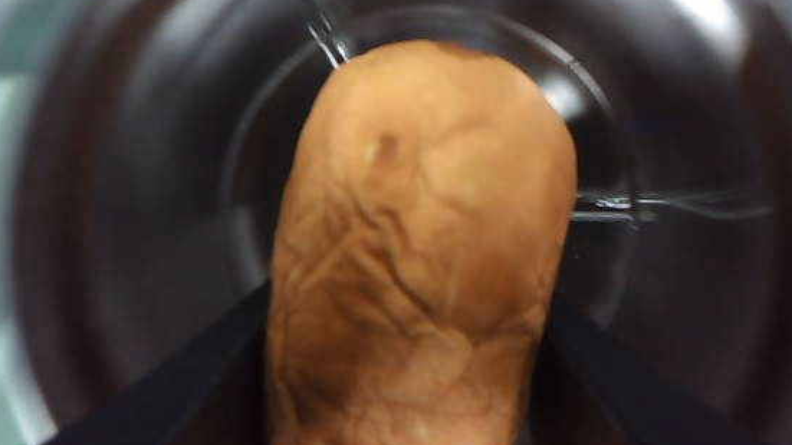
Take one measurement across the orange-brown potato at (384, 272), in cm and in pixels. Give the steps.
Real span ≈ 4.1 cm
Edges: (274, 247), (548, 311)
Apparent span = √((548 − 274)² + (311 − 247)²) = 281 px
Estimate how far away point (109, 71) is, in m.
0.139
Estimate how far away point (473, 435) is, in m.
0.088
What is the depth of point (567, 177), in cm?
9.8
